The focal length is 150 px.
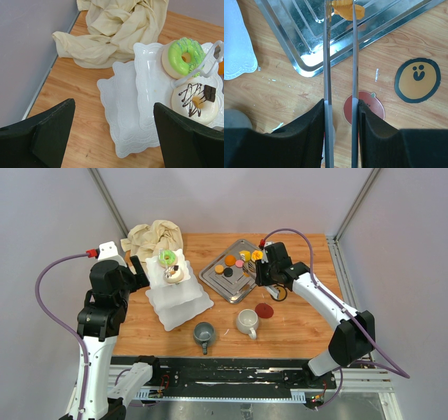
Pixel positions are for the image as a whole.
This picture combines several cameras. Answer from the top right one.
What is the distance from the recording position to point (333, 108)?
32.1 centimetres

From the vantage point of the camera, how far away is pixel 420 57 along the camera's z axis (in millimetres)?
269

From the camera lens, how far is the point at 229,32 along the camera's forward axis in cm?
33.8

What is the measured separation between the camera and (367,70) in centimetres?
29.4

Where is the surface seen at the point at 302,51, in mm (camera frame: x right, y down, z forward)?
(-67, -67, 314)

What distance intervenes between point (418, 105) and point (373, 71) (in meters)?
0.112

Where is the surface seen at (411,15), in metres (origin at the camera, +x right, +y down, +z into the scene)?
(0.136, -0.122, 0.256)

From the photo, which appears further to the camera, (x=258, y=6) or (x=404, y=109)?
(x=258, y=6)

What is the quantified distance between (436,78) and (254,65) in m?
0.359

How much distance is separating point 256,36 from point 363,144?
32.8 centimetres

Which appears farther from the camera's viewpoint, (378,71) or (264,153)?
(378,71)

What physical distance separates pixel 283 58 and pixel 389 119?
0.839ft

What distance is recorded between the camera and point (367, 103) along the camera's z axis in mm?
304

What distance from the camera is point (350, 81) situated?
304 mm

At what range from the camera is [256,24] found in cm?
32.8

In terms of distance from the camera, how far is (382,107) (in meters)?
0.299

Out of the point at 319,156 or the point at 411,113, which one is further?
the point at 411,113

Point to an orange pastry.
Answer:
(345,8)
